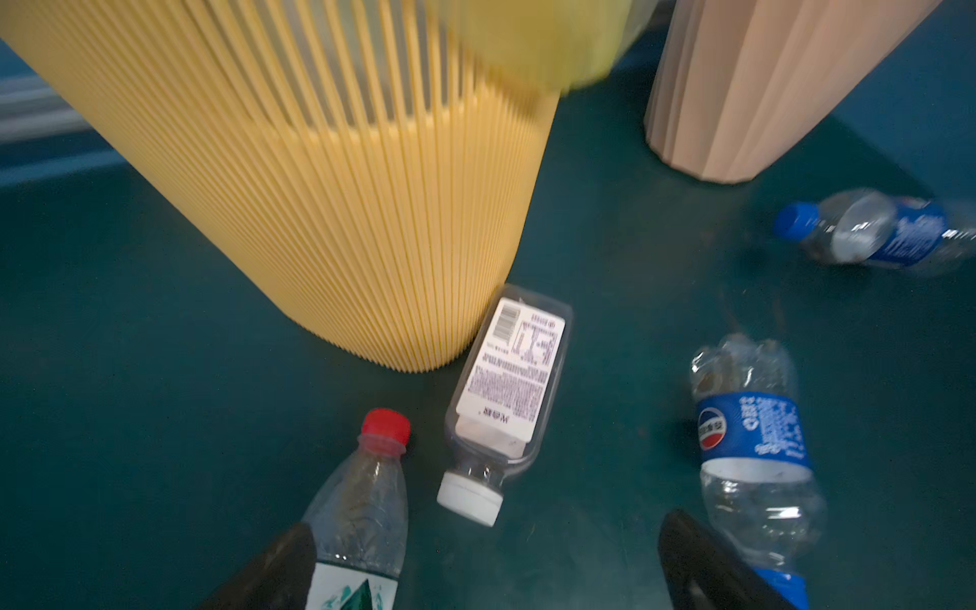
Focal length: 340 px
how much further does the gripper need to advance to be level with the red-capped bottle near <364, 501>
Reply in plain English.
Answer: Looking down the gripper's axis, the fingertips are behind the red-capped bottle near <364, 501> by 72 millimeters.
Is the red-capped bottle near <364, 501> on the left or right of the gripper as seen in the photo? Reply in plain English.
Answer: The red-capped bottle near <364, 501> lies to the gripper's left.
